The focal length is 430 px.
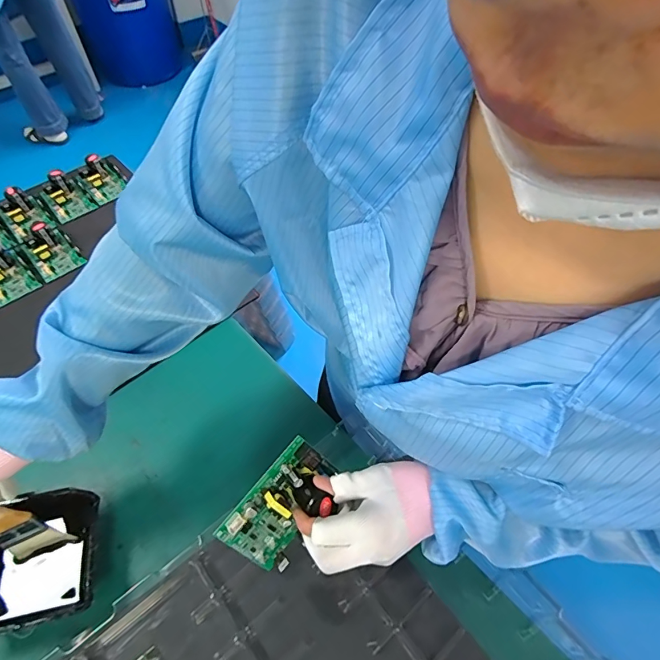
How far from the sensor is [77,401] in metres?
0.382

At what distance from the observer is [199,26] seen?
6.603 ft

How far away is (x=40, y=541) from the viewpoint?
45.3 cm

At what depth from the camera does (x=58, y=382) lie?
1.126ft

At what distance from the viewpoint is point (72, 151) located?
1.865 m

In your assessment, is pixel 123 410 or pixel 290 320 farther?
pixel 290 320

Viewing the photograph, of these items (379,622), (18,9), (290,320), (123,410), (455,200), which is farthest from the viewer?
(18,9)

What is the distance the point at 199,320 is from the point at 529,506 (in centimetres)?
30.3

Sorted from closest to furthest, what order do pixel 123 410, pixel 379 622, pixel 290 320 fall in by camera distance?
pixel 379 622, pixel 123 410, pixel 290 320

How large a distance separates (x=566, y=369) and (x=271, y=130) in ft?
0.670

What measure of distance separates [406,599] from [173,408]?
37.7 cm

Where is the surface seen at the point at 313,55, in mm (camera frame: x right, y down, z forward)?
(-9, -141, 219)

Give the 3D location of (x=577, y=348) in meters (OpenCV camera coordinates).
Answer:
(0.112, 0.008, 0.193)

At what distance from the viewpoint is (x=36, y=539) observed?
17.72 inches

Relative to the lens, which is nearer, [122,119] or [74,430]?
[74,430]

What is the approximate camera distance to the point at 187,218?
0.299 meters

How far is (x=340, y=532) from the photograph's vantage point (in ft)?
1.088

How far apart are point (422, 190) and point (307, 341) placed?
1177 mm

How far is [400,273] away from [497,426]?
10.2cm

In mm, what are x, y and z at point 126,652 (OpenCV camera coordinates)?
(-204, 323, 428)

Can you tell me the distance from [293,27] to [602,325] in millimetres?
205

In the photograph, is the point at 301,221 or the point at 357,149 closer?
the point at 357,149

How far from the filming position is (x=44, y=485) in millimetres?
499
